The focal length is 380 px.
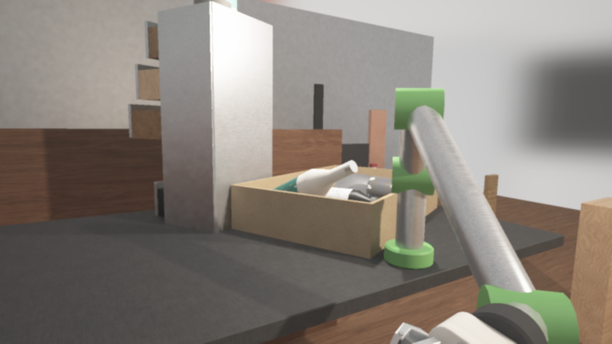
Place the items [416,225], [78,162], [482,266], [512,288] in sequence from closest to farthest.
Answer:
[512,288]
[482,266]
[416,225]
[78,162]

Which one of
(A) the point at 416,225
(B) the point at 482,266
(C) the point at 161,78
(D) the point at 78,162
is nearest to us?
(B) the point at 482,266

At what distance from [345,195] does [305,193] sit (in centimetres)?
12.4

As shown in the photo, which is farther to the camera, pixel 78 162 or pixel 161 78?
pixel 78 162

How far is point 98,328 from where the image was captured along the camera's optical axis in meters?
0.521

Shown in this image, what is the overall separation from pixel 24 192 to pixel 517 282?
1363 mm

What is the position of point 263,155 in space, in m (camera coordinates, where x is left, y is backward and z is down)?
(0.127, -1.120, -0.048)

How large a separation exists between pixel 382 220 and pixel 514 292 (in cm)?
42.8

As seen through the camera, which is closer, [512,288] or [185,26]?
[512,288]

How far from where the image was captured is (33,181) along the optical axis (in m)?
1.195

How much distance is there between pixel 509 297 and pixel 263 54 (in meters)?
0.891

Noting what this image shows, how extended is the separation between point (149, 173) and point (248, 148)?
52.6cm

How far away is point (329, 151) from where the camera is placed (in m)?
1.789

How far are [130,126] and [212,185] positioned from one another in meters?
0.364

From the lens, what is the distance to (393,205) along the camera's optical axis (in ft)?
2.959

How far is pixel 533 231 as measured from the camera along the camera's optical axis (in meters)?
1.027

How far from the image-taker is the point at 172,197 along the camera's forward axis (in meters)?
1.030

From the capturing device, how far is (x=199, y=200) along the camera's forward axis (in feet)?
3.212

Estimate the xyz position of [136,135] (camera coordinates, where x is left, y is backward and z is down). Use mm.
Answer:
(496, -1101, -107)

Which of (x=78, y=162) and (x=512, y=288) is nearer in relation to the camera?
(x=512, y=288)

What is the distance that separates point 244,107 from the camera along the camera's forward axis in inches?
40.49

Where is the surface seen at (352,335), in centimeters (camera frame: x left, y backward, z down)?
(-22.8, -185.4, 80.9)

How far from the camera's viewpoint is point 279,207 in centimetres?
91.9
